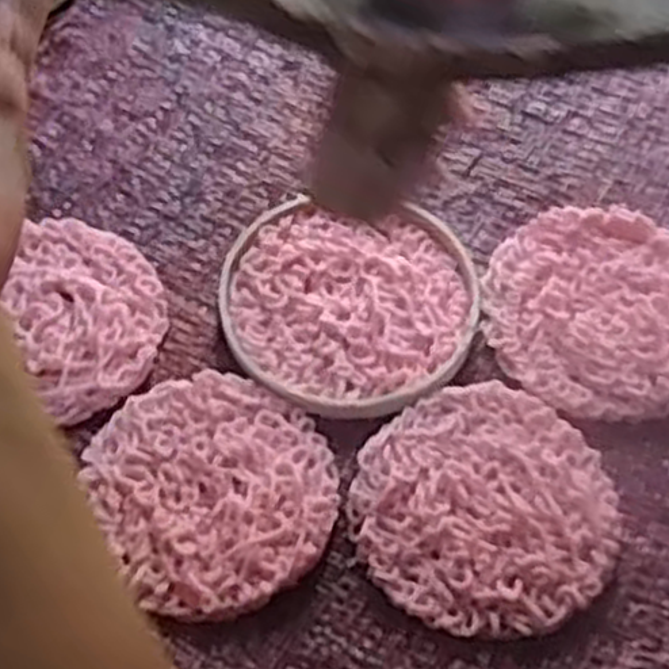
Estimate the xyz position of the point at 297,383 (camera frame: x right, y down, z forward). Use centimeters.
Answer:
(-1.3, 1.6, 36.1)

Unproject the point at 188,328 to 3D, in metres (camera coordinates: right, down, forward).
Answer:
(-0.052, -0.002, 0.379)

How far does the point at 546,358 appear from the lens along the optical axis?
370mm

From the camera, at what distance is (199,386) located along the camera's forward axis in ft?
1.176

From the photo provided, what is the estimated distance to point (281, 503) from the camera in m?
0.339

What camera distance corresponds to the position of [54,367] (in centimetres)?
35.6

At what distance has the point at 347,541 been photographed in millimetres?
342

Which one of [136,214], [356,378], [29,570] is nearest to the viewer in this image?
[29,570]

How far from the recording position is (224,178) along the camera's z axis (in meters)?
0.409

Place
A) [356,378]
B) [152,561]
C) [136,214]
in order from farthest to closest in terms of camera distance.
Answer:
[136,214]
[356,378]
[152,561]

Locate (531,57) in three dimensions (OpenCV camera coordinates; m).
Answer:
(0.043, -0.061, 0.237)

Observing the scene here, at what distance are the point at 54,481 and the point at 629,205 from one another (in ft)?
0.800

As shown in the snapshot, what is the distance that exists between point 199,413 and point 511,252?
0.125m

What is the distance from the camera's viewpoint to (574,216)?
39.3cm

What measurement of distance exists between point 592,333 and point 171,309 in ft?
0.475

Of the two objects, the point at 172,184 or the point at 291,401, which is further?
the point at 172,184

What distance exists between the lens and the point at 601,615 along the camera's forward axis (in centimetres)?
33.4

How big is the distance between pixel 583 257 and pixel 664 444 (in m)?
0.070

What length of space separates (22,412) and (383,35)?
4.82 inches

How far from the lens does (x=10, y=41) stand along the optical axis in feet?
0.960

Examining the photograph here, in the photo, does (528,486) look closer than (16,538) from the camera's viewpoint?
No

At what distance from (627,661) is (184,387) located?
0.157 metres

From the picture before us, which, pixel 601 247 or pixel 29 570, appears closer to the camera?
pixel 29 570
